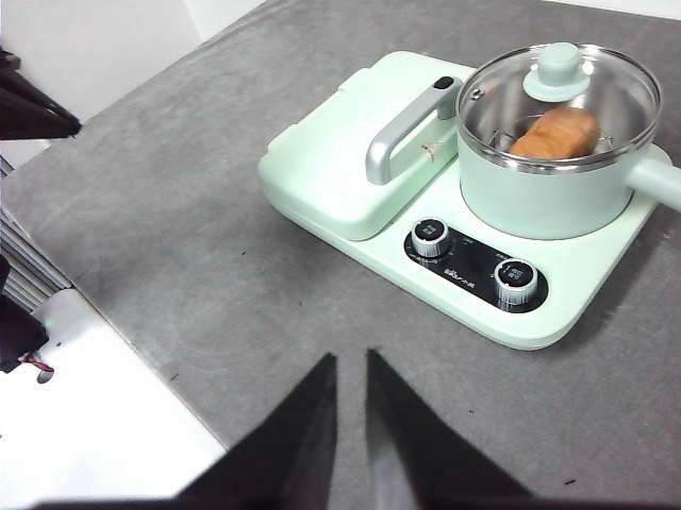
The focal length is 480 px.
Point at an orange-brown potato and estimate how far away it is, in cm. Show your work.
Pixel: (566, 132)
Opposite edges: (527, 132), (600, 132)
Size in pixels = 600 - 527 = 73 px
True size ≈ 6.1 cm
Depth = focal length * true size / size in pixels = 480 * 6.1 / 73 = 40.1 cm
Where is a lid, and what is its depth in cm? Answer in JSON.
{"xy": [524, 84], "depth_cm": 39.0}
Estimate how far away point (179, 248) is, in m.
0.596
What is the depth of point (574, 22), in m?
0.721
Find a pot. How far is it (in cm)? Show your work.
Pixel: (535, 199)
Opposite edges: (538, 46), (583, 233)
Size in pixels = sqrt((583 - 538)^2 + (233 - 46)^2) = 192 px
True size ≈ 16.9 cm
Depth = focal length * true size / size in pixels = 480 * 16.9 / 192 = 42.2 cm
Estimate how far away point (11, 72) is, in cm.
29.7
